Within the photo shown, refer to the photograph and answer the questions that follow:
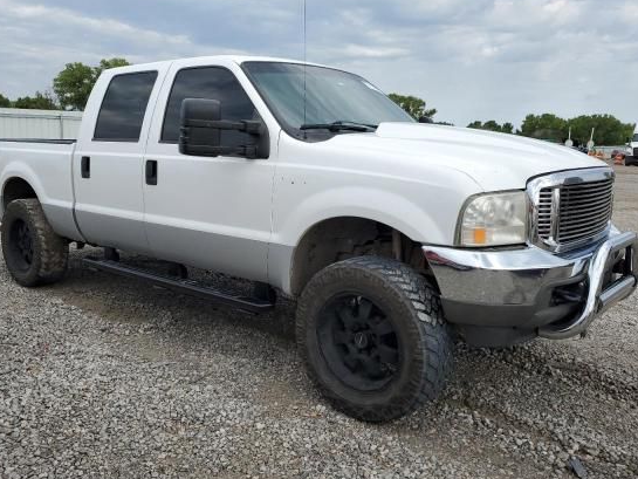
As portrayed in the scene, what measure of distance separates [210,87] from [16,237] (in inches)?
116

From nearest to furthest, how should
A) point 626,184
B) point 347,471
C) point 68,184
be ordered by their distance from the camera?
point 347,471 < point 68,184 < point 626,184

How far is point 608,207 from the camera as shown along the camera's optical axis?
381 cm

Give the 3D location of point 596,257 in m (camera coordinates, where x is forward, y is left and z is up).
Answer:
(3.15, -1.43, -0.09)

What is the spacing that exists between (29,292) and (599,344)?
4917 mm

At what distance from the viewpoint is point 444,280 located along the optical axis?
2940mm

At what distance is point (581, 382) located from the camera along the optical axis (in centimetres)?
390

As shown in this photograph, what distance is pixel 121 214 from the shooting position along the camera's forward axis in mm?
4610

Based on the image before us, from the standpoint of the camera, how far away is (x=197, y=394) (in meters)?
3.53

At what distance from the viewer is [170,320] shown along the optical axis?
489cm

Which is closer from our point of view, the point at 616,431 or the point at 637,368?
the point at 616,431

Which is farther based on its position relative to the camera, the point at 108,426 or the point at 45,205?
the point at 45,205

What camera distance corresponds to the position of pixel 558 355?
14.2ft

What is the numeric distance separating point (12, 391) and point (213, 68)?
241 cm

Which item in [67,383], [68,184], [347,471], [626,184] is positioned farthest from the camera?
[626,184]

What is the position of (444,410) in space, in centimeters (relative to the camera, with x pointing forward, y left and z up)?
(347, -72, -98)

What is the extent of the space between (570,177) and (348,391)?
5.35 ft

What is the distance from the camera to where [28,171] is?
5501 mm

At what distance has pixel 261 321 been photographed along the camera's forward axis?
16.3ft

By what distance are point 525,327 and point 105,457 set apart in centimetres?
210

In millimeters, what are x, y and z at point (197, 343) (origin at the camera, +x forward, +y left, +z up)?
(4397, 890, -761)

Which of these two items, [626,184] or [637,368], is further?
[626,184]

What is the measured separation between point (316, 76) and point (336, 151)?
1158 millimetres
